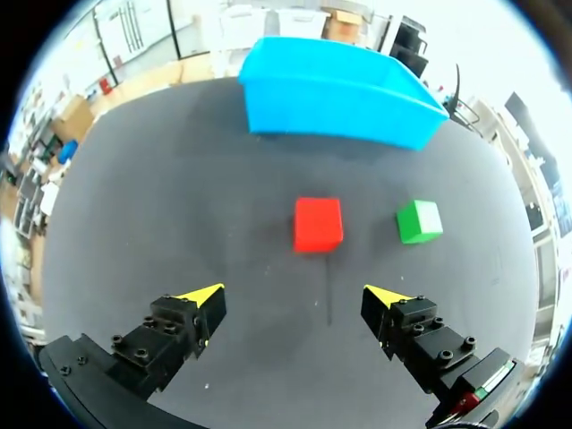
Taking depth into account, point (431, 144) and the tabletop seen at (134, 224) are 39.1 cm apart.
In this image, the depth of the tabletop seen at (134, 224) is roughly 13.9 cm.
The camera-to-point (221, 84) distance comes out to 23.6 cm.
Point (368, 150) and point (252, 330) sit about 20.5 cm from each other.
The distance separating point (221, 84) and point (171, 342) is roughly 32.2 cm.
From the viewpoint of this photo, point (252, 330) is 11.5 cm away.
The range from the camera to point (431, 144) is 21.0 cm.
